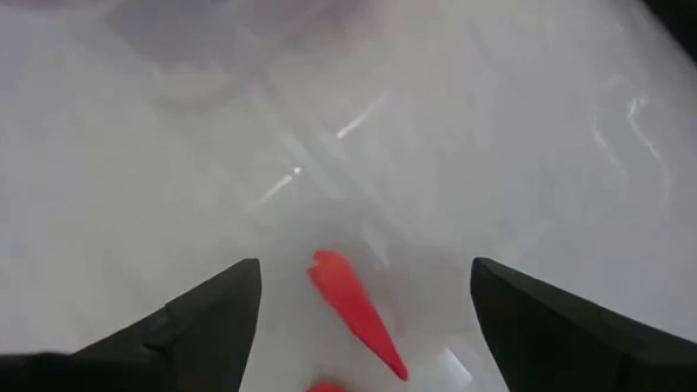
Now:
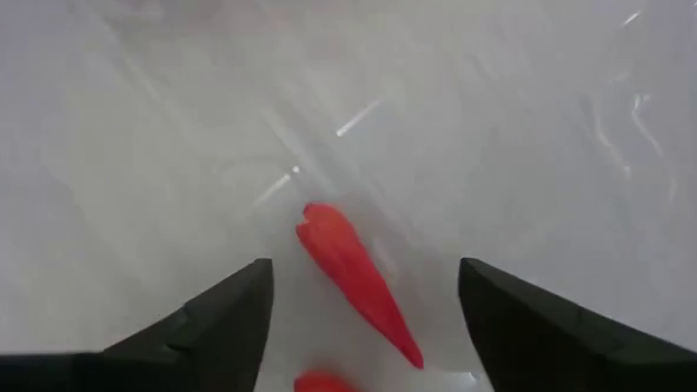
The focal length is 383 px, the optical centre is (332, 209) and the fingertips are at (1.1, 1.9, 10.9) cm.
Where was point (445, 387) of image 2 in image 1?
[441, 390]
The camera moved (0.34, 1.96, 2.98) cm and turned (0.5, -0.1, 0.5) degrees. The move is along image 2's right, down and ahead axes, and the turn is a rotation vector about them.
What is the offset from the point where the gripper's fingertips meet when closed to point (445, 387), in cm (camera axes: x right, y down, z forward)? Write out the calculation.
Match in image 1: (441, 390)
Lens distortion: small
With the camera's turn undone = (441, 390) rotated by (-0.5, 0.1, -0.5) degrees = (444, 393)
Disparity in y = 393 − 387 = 6 px, too small to triangulate
Depth by eye ≈ 12.0 cm
Right of the camera = (x − centre x) × depth ÷ focal length = (445 − 332) × 12.0 ÷ 383 = 3.5 cm
Down from the camera = (y − centre y) × depth ÷ focal length = (387 − 209) × 12.0 ÷ 383 = 5.6 cm
Offset = (right, down, depth) − fingertips = (3.5, 5.6, 12.0) − (1.1, 1.9, 10.9) = (2.4, 3.7, 1.1) cm
Would the fingertips close on that exact spot? no
